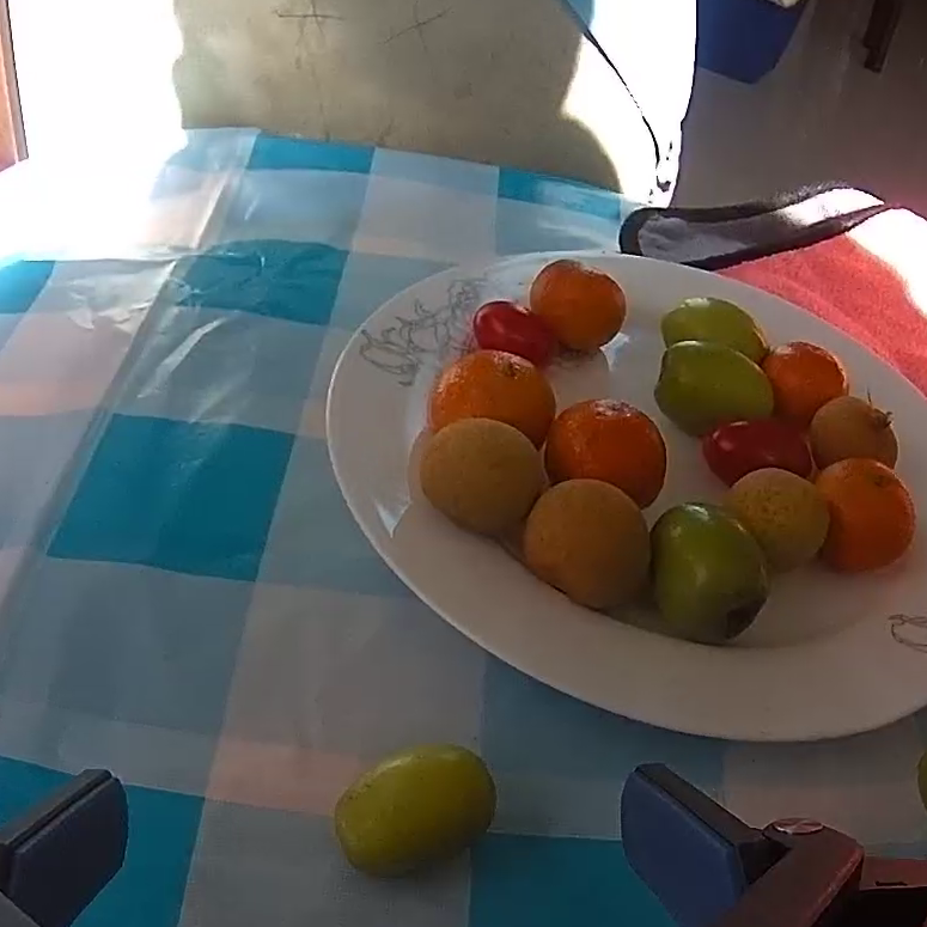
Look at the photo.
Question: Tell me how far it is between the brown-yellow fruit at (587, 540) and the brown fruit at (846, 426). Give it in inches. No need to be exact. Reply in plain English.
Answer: 4 inches or so.

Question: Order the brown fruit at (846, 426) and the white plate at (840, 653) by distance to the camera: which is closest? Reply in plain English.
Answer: The white plate sits closer.

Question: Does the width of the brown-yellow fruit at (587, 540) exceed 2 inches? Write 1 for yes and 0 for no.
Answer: 0

